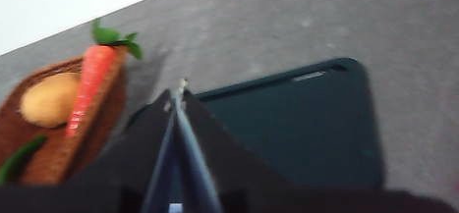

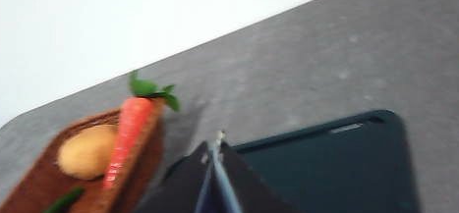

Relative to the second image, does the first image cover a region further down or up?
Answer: down
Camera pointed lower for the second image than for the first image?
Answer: no
